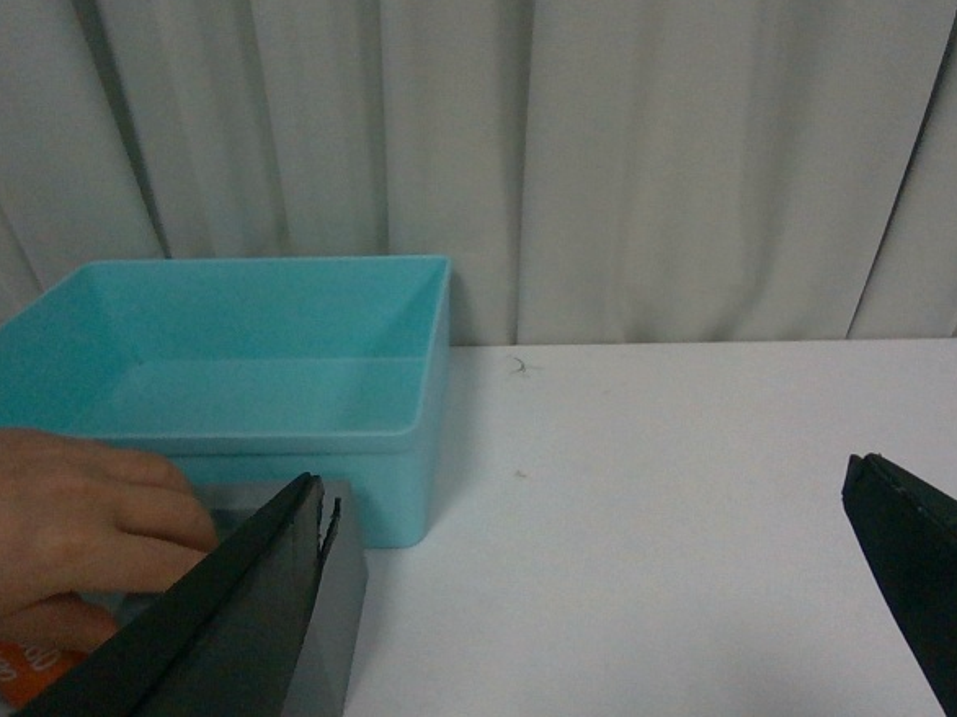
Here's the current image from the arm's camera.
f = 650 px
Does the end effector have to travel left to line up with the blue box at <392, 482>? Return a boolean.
True

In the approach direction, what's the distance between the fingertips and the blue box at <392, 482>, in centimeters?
20.8 centimeters.

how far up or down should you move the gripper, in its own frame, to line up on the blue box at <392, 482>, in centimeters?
19.5 centimeters down.

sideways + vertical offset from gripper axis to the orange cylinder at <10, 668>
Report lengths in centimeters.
24.5 centimeters left, then 22.3 centimeters down.

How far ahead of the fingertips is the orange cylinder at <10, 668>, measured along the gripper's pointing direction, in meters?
0.110 meters.

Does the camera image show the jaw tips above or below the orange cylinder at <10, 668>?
Above.

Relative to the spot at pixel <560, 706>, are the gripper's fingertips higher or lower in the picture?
Higher.

